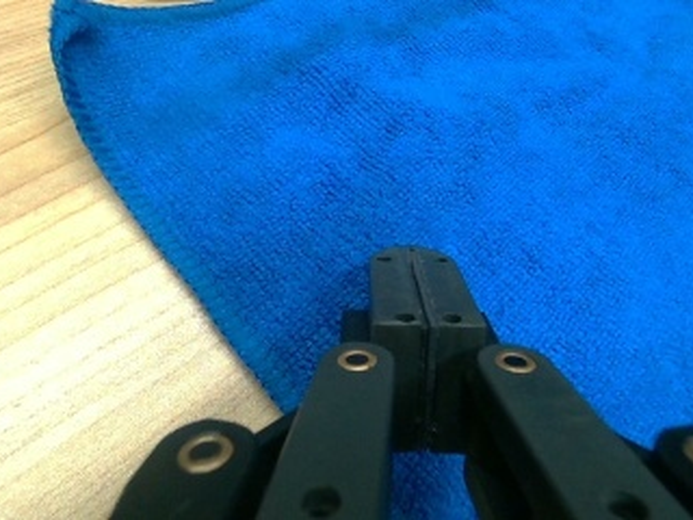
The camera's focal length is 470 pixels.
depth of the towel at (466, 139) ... 15.9 cm
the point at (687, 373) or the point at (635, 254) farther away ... the point at (635, 254)
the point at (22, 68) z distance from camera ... 13.4 cm
